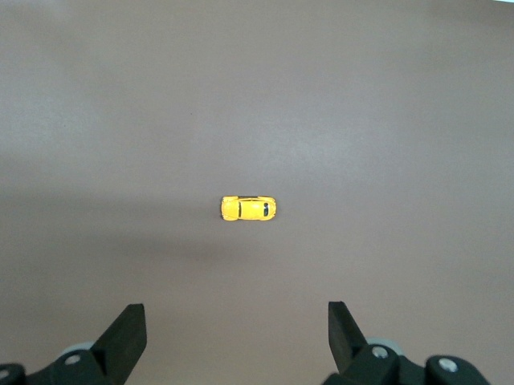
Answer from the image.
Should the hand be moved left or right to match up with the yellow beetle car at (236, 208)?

left

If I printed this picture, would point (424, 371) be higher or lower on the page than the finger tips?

lower

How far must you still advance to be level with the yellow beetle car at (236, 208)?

approx. 17.3 inches

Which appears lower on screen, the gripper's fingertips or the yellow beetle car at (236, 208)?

the gripper's fingertips

